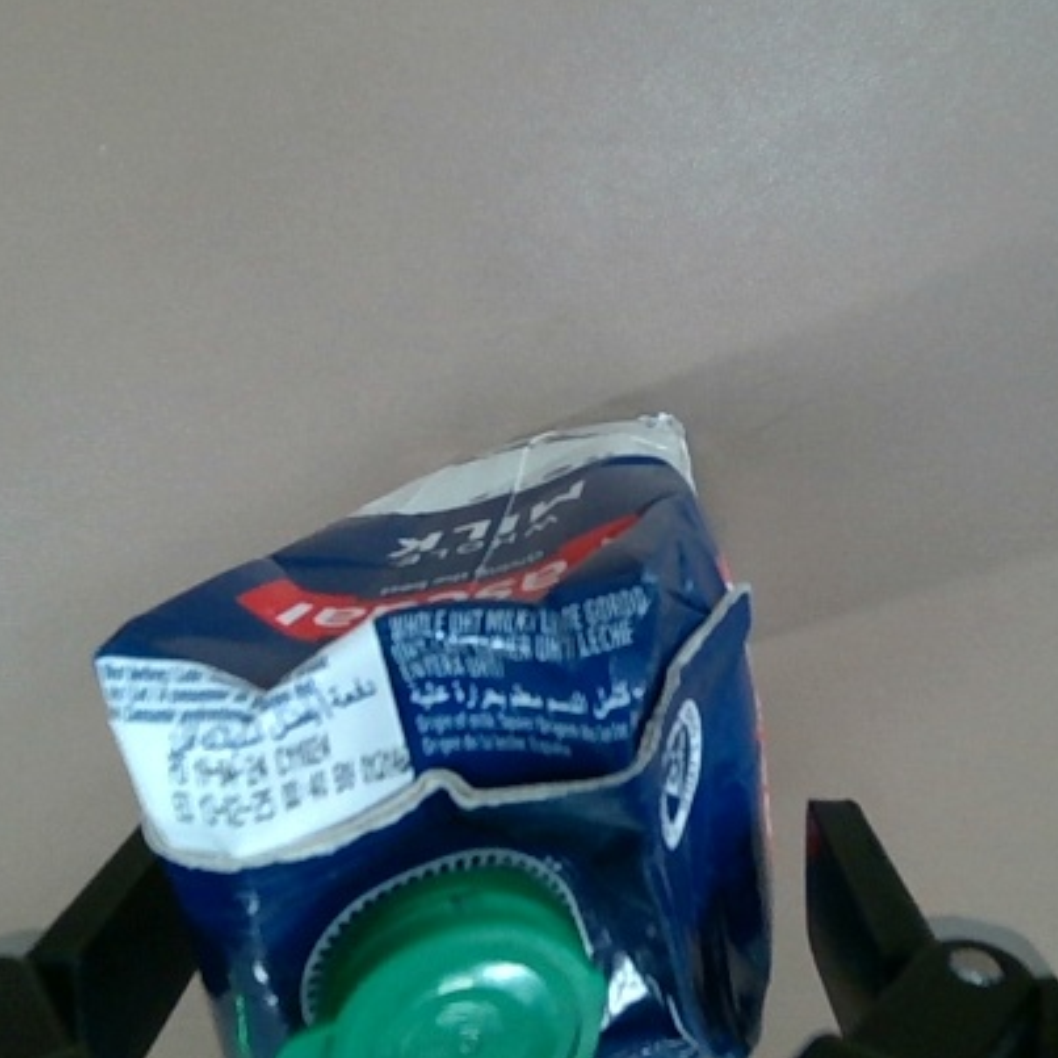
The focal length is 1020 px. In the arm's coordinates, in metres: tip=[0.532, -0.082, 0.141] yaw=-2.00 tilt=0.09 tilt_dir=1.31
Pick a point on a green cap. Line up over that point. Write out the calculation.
Green cap: at (465, 977)
Where the gripper would land: (506, 820)
Offset right in the picture: about 0.004 m
Offset up in the picture: about 0.011 m (measured in the arm's xy plane; from this camera angle, the point appears below the landing spot)
Picture right, in the arm's axes = (cos(yaw), sin(yaw)) = (cos(-2.00), sin(-2.00)) = (-0.416, -0.909)
Picture up, in the arm's axes = (-sin(yaw), cos(yaw)) = (0.909, -0.416)
Move = offset right * picture right + offset up * picture up = 0.004 * (-0.416, -0.909) + 0.011 * (0.909, -0.416) = (0.008, -0.008) m
New position = tip + move = (0.532, -0.082) + (0.008, -0.008) = (0.540, -0.090) m
Length of the move = sqrt(0.008^2 + (-0.008)^2) = 0.011 m
Already lined up (within 0.02 m)? 0.011 < 0.02, so yes
